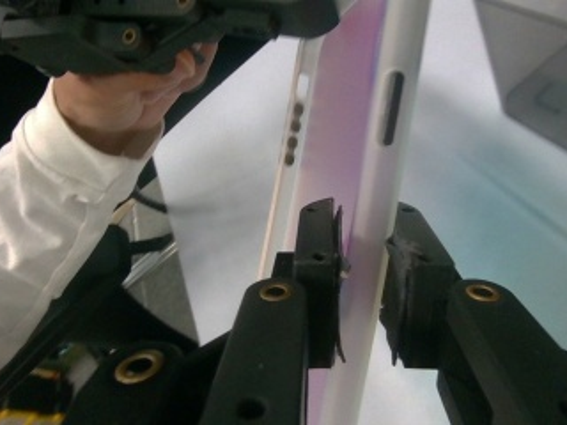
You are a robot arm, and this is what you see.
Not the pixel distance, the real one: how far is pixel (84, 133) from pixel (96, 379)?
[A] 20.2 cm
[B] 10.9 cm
A
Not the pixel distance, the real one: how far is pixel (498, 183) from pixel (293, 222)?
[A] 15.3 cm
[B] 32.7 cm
A
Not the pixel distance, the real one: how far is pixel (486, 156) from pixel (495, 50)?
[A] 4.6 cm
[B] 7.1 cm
B
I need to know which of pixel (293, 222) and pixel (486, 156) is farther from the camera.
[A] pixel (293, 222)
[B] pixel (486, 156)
B
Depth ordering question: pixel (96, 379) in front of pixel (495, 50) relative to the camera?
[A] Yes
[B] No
A
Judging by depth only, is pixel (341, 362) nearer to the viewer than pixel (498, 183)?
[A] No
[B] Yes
B
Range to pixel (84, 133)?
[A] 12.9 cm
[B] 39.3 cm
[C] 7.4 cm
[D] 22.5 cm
D
